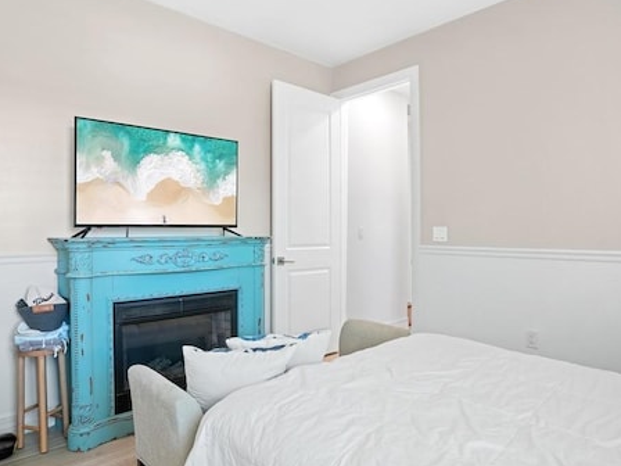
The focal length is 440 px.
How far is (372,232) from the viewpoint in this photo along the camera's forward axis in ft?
16.3

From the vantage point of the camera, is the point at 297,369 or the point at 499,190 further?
the point at 499,190

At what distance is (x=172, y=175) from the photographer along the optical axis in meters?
3.05

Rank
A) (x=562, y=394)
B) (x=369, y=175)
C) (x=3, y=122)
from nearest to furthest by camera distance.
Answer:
(x=562, y=394)
(x=3, y=122)
(x=369, y=175)

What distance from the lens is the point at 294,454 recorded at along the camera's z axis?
45.4 inches

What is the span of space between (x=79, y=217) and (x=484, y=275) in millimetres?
2708

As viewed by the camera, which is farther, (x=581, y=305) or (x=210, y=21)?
(x=210, y=21)

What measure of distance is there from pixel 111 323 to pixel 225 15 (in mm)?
2315

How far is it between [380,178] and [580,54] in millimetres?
2498

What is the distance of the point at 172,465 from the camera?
1.50m

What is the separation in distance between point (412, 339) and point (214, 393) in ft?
3.54

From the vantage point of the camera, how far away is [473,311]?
10.6ft

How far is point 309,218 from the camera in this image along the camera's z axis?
3.94 meters

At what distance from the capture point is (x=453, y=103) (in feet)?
11.1

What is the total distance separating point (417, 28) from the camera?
3.49m

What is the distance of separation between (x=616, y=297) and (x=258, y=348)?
7.09 ft

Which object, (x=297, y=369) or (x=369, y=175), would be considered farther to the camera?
(x=369, y=175)

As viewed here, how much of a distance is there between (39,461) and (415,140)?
3250 mm

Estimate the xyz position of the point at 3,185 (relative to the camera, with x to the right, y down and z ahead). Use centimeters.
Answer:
(-173, -27, 245)

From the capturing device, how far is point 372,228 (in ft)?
16.3

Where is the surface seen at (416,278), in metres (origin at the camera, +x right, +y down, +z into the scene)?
(0.84, 0.36, 3.55)

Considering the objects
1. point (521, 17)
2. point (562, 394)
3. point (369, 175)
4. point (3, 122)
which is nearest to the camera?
point (562, 394)

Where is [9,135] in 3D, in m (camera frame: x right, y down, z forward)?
(-1.71, -0.55, 2.46)
